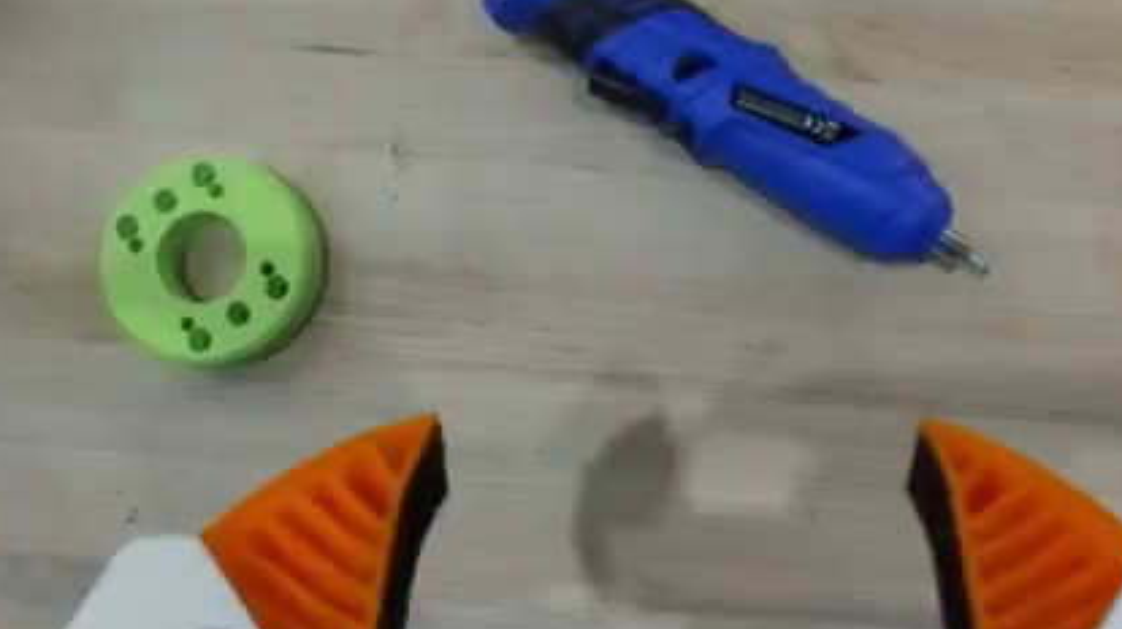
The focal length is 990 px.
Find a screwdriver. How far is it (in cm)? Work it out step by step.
Position in the image: (716, 104)
Opposite edges: (711, 167), (779, 53)
Apparent size = √((779 − 711)² + (167 − 53)²) = 133 px
Physical size ≈ 5.1 cm
Depth = focal length × physical size ÷ apparent size = 990 × 5.1 ÷ 133 = 38.0 cm
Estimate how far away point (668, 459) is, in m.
0.413
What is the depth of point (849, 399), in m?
0.411
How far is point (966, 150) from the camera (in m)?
0.415
